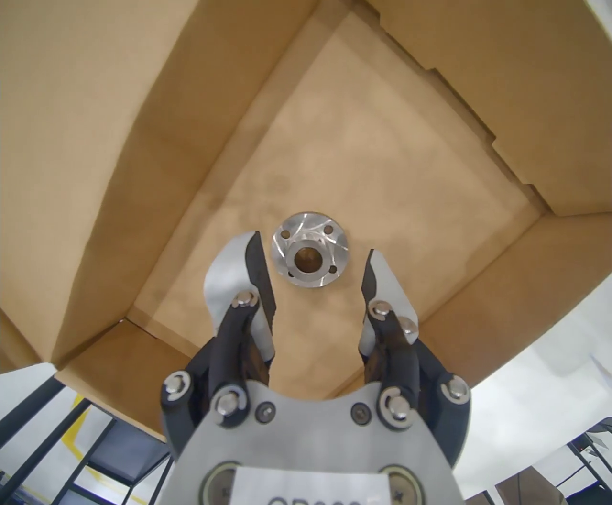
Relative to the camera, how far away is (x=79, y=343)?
0.456ft

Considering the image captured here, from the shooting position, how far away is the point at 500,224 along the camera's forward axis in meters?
0.156

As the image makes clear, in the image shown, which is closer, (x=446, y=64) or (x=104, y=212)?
(x=104, y=212)

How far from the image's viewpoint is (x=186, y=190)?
0.139 m

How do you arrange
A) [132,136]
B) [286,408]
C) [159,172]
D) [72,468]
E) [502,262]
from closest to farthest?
[286,408]
[132,136]
[159,172]
[502,262]
[72,468]

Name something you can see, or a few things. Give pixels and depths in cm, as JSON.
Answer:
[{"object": "white label", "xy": [306, 488], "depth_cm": 4.7}, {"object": "round silver metal flange", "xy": [310, 257], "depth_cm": 16.1}, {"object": "open brown cardboard box", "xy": [382, 158], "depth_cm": 14.3}]

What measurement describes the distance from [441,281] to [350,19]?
179mm

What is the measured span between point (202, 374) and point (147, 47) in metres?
0.117

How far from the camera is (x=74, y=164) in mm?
94

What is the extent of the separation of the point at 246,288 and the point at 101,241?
0.245 feet

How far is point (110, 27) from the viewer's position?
0.259ft

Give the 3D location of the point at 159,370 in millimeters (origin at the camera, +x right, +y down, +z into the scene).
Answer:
(-112, 91, 172)

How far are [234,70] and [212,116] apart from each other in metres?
0.024

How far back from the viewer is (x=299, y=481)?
0.157ft

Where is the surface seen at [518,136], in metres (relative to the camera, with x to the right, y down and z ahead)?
(0.128, -0.070, 0.126)

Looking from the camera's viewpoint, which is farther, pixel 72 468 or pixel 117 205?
pixel 72 468

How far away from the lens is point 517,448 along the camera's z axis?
25.3 centimetres

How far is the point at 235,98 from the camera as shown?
11.9 centimetres
